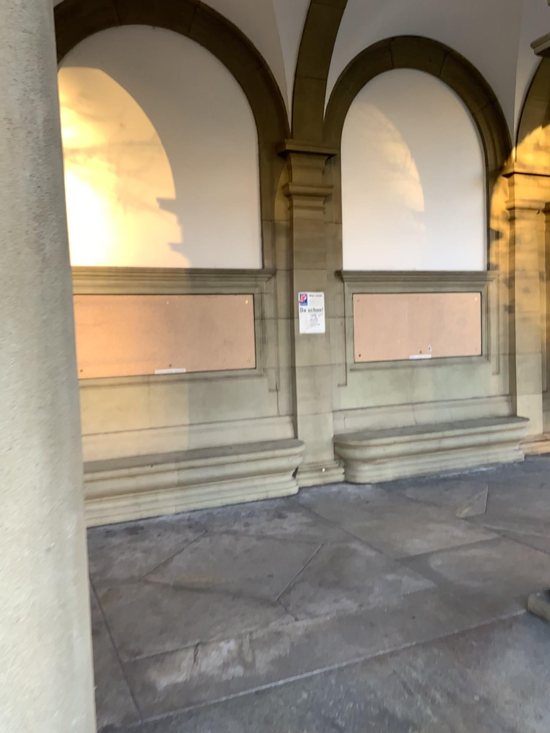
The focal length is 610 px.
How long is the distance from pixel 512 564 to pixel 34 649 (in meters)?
3.55

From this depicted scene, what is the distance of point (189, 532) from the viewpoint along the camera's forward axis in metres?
4.98

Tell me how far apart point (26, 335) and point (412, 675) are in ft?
8.08

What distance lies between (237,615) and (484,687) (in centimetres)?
136

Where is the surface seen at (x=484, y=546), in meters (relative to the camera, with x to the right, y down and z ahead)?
(1.51, 1.36, 4.41)

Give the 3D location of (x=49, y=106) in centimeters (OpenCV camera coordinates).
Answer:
(-50, -56, 135)

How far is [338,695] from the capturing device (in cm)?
270

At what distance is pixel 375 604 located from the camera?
11.7 feet

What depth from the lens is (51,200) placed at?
1.35 metres

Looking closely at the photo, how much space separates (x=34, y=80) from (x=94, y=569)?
3.55m

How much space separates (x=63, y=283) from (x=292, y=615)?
272 centimetres

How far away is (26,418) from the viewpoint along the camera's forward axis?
1.30 metres

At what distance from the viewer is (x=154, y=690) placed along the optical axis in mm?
2785

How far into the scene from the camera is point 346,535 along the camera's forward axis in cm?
480

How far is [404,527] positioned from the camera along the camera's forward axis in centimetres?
495

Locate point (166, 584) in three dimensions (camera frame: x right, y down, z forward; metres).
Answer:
(-0.69, 1.45, 3.92)

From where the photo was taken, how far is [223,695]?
273 centimetres

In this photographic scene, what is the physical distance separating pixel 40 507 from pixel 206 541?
3598 millimetres
